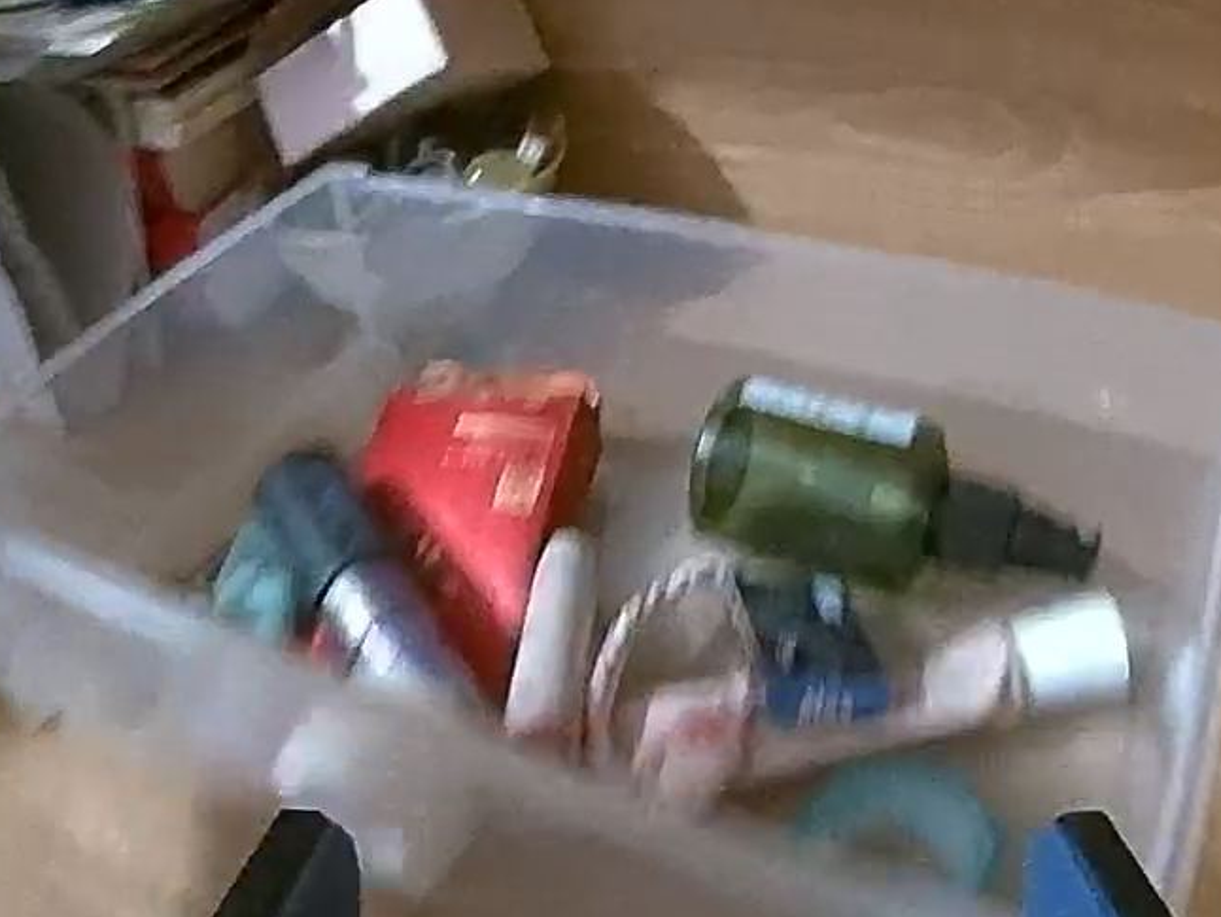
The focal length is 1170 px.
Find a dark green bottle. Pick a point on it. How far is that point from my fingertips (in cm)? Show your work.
Where the fingertips would meet: pixel (692, 864), depth ≈ 12.9 cm
Dark green bottle: pixel (836, 484), depth ≈ 25.9 cm
Forward = object depth − fingertip depth = 25.9 − 12.9 = 13.0 cm
Right of the fingertips ≈ 3.3 cm
Down from the fingertips ≈ -4.9 cm
Straight-line distance = √(forward² + right² + down²) = √(13.0² + 3.3² + (-4.9)²) = 14.3 cm
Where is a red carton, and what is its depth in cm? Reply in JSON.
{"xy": [479, 467], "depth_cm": 28.8}
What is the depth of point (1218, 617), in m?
0.170
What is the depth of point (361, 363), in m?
0.344
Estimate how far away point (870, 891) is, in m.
0.140
